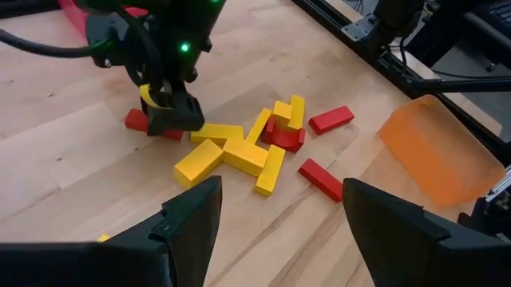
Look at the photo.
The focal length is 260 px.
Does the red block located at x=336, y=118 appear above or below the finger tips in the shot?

above

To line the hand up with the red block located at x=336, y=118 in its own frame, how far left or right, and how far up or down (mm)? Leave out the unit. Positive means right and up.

129, -55

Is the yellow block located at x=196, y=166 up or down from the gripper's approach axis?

down

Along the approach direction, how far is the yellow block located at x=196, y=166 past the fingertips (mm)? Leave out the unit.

197

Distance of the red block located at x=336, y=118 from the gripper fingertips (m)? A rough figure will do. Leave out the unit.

0.38

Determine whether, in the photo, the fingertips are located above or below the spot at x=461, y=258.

above

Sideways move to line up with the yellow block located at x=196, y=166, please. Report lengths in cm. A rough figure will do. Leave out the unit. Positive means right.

-9

